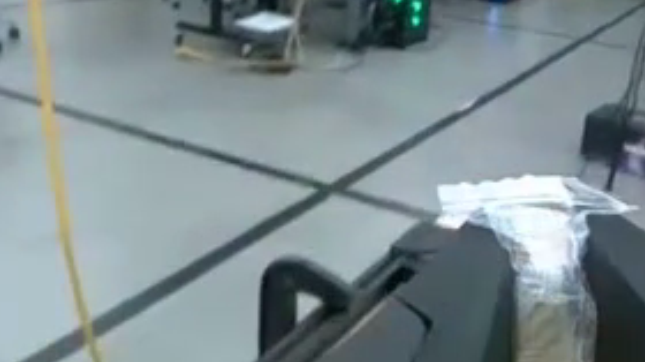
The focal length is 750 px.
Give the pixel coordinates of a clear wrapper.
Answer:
(544, 261)

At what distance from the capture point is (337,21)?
473.3 cm

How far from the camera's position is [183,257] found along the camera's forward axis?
2.37 m

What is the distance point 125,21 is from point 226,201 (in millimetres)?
2703

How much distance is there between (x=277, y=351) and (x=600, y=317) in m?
0.44

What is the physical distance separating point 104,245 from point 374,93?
1.82m

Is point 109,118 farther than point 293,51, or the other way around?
point 293,51

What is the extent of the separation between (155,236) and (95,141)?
869mm

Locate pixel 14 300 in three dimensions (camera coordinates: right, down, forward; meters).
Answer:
(-0.775, 0.300, 2.154)

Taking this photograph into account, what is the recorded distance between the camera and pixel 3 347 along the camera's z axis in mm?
1970

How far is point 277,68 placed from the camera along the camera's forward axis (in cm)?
419.3

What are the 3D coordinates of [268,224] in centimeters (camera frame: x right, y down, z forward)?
(-16.4, 13.8, 255.3)

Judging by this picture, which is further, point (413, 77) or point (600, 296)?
point (413, 77)

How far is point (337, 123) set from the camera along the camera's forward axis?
345.9 cm

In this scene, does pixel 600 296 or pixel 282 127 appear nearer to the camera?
pixel 600 296

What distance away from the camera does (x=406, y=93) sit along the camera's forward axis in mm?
3890

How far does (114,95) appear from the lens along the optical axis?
145.16 inches

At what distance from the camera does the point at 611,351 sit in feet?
0.27
